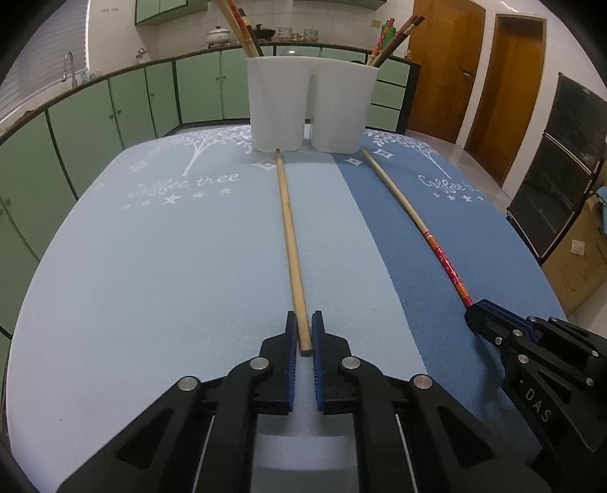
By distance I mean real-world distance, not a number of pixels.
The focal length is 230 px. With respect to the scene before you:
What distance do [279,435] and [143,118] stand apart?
1.969m

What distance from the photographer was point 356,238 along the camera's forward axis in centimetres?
17.2

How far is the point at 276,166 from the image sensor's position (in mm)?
235

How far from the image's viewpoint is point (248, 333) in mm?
120

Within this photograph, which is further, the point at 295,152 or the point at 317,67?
the point at 295,152

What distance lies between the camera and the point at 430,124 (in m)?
2.048

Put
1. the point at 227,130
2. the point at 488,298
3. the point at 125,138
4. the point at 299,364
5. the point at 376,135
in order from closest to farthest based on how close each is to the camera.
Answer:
1. the point at 299,364
2. the point at 488,298
3. the point at 227,130
4. the point at 376,135
5. the point at 125,138

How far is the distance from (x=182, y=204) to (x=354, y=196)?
0.525ft

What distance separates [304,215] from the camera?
0.186 m

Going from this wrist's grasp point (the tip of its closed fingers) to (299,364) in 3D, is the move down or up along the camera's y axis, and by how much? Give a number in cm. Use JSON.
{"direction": "down", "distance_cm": 2.0}

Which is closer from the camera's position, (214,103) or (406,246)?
(406,246)

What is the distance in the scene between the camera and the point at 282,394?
0.219ft

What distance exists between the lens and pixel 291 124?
239 mm

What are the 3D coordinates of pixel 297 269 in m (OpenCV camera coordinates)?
(-0.003, 0.007, 0.146)

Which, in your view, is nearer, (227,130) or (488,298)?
(488,298)

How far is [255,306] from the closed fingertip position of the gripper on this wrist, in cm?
2.8

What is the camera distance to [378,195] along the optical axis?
0.214 metres

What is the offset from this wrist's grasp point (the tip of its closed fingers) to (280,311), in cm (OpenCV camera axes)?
(-1.3, -0.4, -0.1)

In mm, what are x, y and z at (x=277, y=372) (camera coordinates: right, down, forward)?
(-9, 42, 77)

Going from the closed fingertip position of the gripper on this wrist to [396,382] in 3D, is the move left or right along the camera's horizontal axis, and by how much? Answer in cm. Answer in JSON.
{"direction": "right", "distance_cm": 3.4}

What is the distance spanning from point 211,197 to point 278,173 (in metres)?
0.071

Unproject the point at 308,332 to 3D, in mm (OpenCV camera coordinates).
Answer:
(3, 40, 121)

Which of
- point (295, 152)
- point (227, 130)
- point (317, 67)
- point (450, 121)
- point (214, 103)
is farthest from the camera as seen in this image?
point (450, 121)

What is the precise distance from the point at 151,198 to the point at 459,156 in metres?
2.626

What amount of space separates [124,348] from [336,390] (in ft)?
0.406

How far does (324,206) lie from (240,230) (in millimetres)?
74

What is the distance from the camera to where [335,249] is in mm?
164
